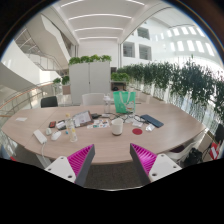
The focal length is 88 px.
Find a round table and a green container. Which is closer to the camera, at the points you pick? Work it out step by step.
Round table: at (150, 135), depth ≈ 66.2 cm
Green container: at (124, 101), depth ≈ 99.4 cm
Compare the depths: 66.2 < 99.4
Answer: round table
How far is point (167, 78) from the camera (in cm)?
245.8
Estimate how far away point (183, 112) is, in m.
1.09
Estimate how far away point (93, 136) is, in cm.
66.7
